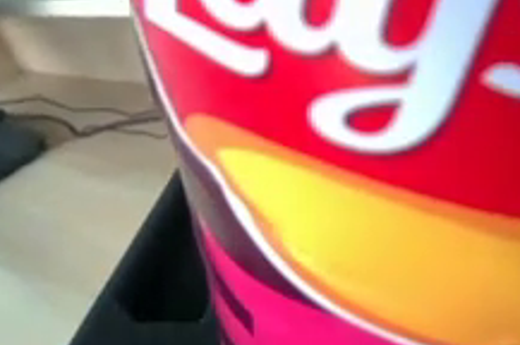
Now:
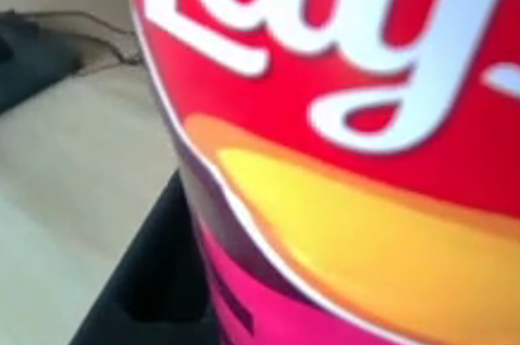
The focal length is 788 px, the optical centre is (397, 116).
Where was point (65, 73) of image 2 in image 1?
[32, 155]
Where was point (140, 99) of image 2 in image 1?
[98, 167]
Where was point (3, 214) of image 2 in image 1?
out of view
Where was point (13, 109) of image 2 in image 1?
out of view
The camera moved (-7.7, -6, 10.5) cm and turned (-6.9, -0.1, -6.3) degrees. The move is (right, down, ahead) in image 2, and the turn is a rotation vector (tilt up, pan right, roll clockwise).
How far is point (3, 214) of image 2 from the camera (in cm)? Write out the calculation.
Match in image 1: out of view, so can't triangulate
Depth by eye ≈ 56.4 cm
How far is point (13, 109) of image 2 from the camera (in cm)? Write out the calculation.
Match in image 1: out of view, so can't triangulate
Depth by eye ≈ 69.8 cm
